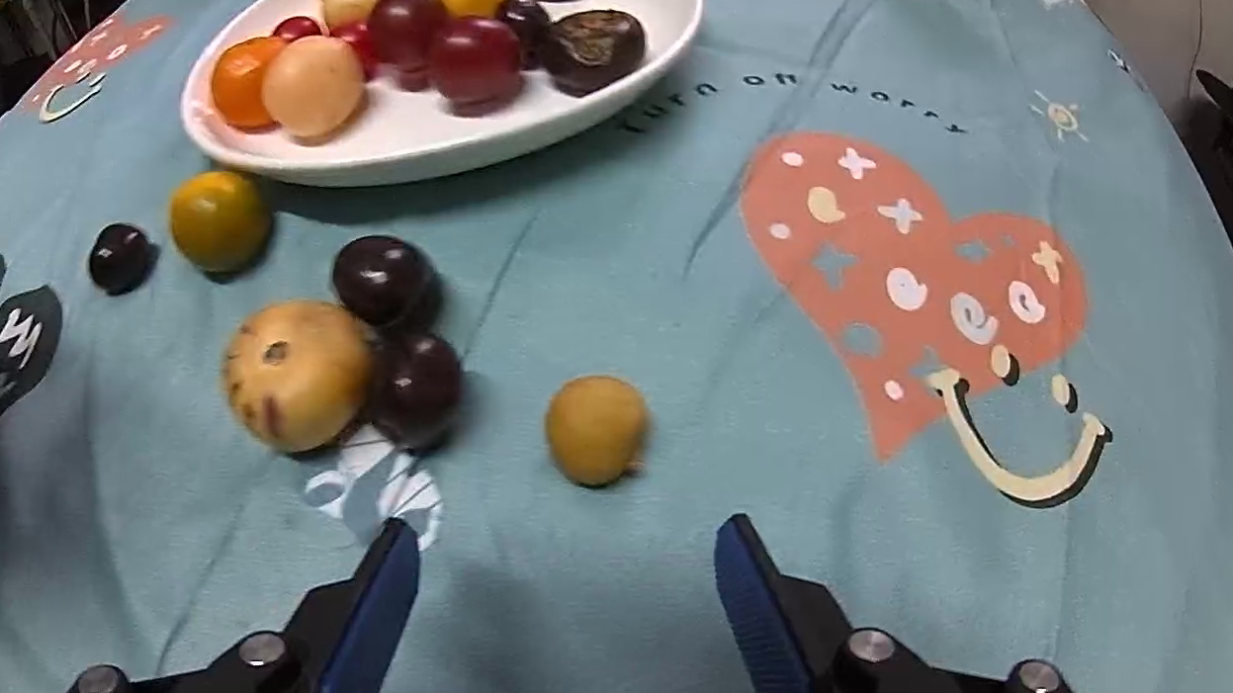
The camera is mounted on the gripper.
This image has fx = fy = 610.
the small yellow fruit seen at (595, 430) width: 0.03 meters.
further back: the speckled tan fruit seen at (299, 376) or the blue tablecloth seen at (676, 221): The blue tablecloth.
measured distance the small yellow fruit seen at (595, 430) to the blue tablecloth: 0.09 meters.
